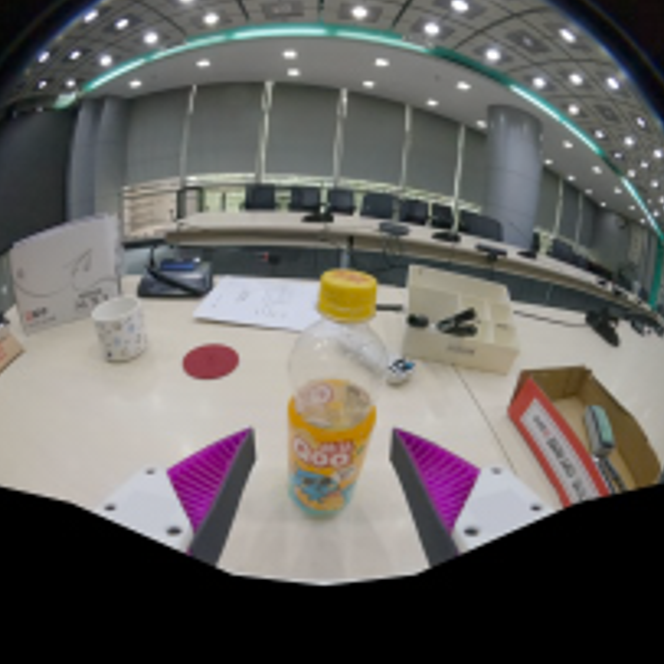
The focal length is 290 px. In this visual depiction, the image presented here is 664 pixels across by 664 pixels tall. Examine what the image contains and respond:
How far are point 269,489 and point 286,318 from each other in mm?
353

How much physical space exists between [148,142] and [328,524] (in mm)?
5800

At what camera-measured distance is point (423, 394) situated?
39.4 centimetres

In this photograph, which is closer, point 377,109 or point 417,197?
point 377,109

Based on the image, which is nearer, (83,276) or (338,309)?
(338,309)

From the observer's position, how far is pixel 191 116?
3444 mm

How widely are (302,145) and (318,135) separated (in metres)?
0.362

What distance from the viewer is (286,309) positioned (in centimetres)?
58.1

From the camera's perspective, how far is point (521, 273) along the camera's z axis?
1824mm

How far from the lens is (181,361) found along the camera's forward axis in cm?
40.3

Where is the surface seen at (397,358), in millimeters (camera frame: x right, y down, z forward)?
(102, 41, 437)

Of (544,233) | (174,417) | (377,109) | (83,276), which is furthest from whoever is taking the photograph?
(544,233)

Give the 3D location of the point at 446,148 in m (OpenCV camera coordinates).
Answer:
(2.503, -3.919, 4.849)

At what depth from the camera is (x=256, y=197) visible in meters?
4.241

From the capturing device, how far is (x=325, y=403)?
15.3cm

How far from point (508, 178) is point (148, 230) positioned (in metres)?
6.193

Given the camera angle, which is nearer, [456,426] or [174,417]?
[174,417]

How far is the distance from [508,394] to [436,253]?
154.7cm

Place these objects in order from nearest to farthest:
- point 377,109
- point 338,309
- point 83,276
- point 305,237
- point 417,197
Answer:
point 338,309, point 83,276, point 305,237, point 377,109, point 417,197

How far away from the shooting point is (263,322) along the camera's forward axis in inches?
20.72

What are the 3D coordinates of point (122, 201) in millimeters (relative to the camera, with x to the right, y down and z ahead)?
(-3769, -2352, 3682)

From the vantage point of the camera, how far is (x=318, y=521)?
21.8cm

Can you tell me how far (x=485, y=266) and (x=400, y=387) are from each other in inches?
70.29
